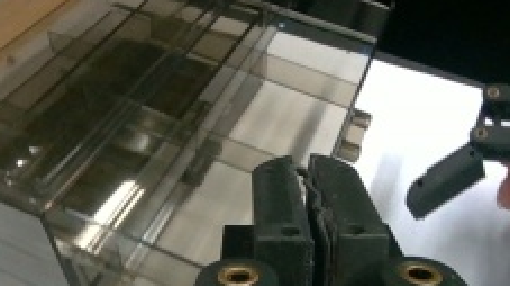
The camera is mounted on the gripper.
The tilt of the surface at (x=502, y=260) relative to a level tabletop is 0 deg.
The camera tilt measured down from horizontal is 45 deg.
